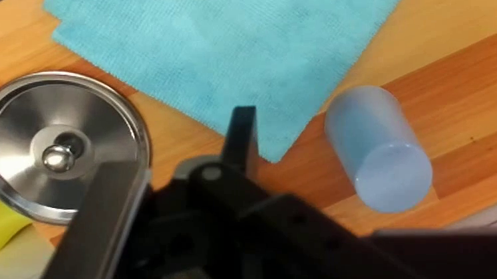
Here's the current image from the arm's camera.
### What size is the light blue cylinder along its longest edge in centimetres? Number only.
7.6

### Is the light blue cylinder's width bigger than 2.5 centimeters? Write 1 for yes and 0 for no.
1

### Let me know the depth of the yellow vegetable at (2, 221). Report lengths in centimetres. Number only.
39.6

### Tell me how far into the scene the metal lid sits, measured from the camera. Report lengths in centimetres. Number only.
28.6

